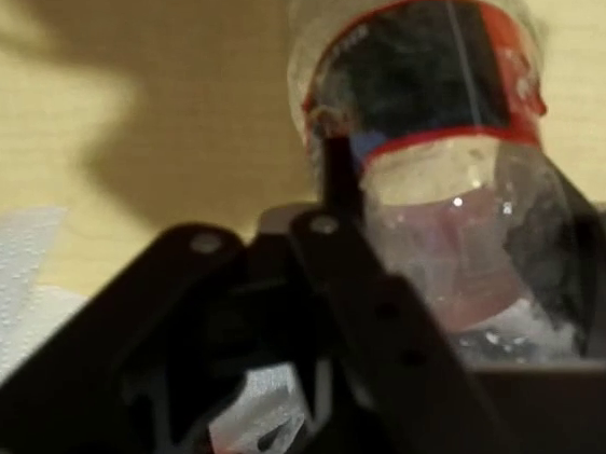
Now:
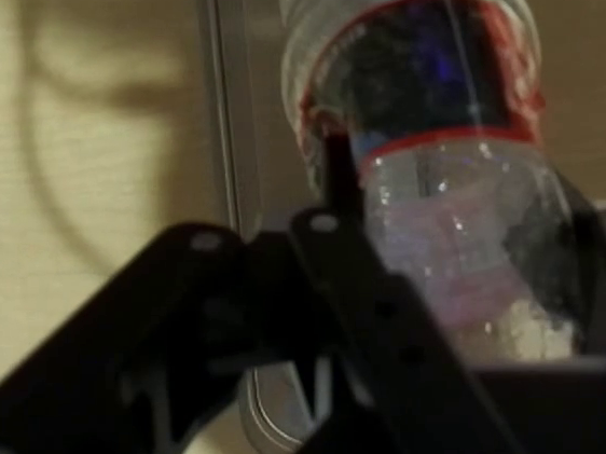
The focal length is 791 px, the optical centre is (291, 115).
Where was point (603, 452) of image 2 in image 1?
on the gripper
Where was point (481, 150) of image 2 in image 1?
moved
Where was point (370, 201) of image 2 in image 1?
moved
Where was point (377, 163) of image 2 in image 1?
moved
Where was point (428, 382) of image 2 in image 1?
on the gripper
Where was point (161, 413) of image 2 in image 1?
on the gripper
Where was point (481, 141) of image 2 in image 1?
moved
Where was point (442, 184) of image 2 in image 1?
moved
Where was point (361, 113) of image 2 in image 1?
moved
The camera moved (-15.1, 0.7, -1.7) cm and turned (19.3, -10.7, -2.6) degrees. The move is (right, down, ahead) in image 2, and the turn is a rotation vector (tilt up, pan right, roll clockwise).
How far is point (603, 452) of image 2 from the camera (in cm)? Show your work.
Match in image 1: it moves with the camera, so can't triangulate
Estimated depth ≈ 8.4 cm
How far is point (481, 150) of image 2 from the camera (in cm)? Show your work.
Match in image 1: it moved, so can't triangulate
Estimated depth ≈ 14.4 cm
